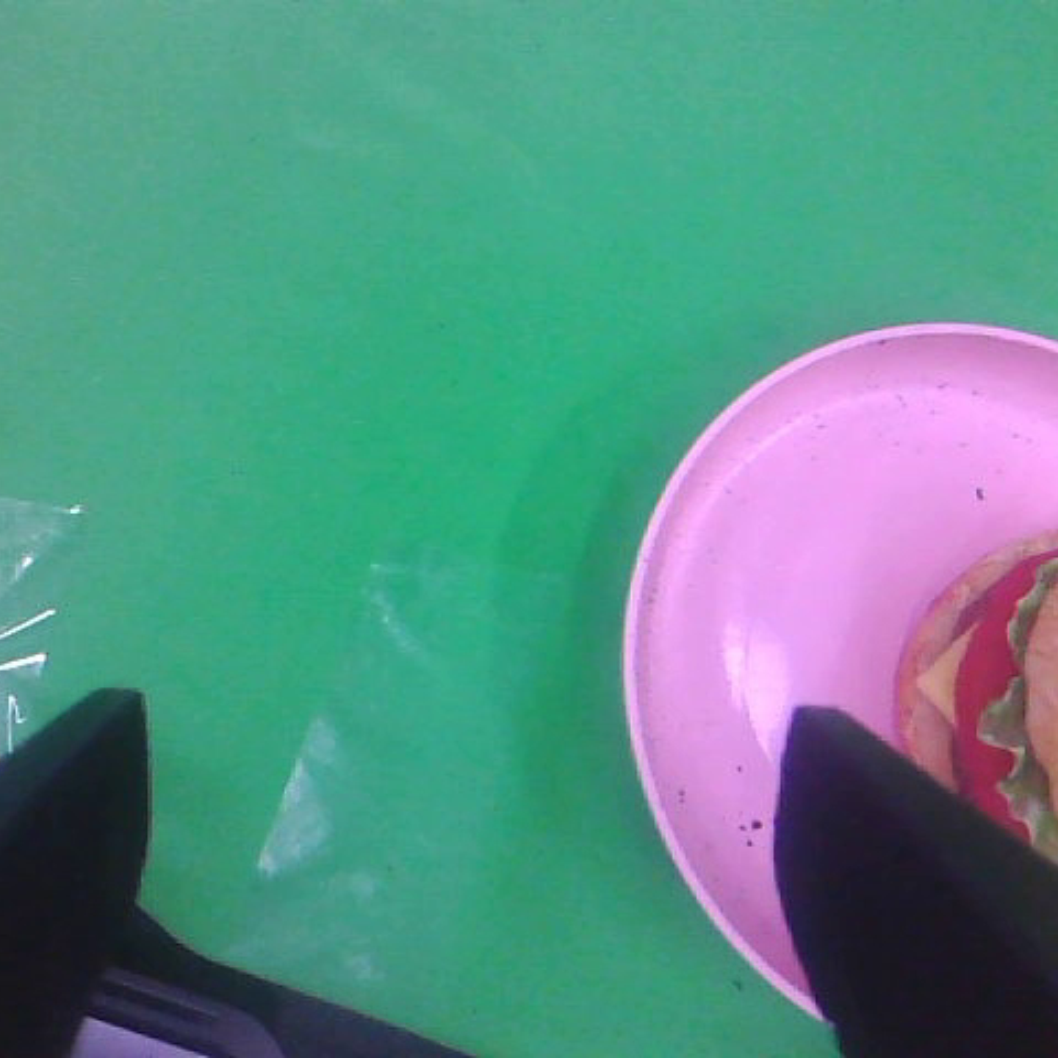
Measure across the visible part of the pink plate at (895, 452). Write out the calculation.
Real size: about 19.2 cm
Edge pixels: (668, 848), (1035, 336)
Size in pixels = sqrt((1035 - 668)^2 + (848 - 336)^2) = 630 px
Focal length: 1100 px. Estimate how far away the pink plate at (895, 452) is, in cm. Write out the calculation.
Distance from the camera = focal length * real size / size in pixels = 1100 * 19.2 / 630 = 33.5 cm
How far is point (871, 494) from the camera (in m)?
0.353
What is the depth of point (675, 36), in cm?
38.6
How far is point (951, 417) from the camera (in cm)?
36.0
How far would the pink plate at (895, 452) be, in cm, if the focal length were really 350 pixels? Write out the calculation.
Distance from the camera = focal length * real size / size in pixels = 350 * 19.2 / 630 = 10.7 cm
